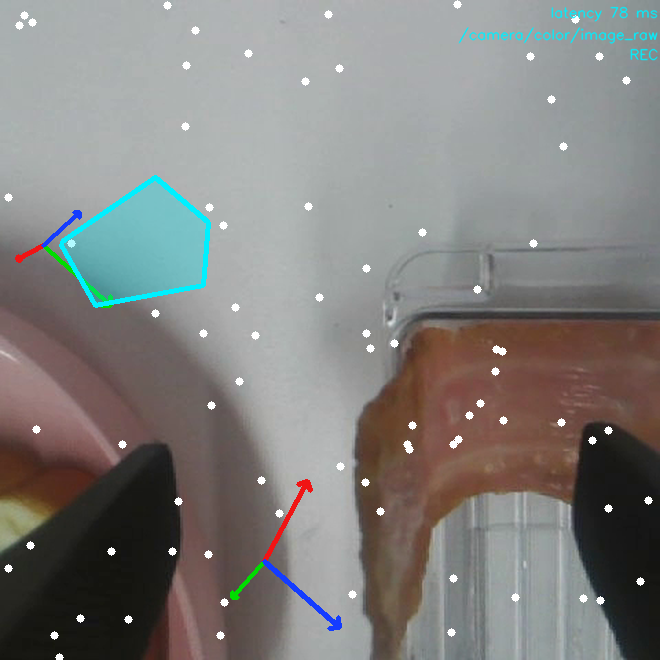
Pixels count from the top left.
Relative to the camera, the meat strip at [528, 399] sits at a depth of 17.3 centimetres.
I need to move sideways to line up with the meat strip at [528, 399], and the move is 4.2 centimetres right.
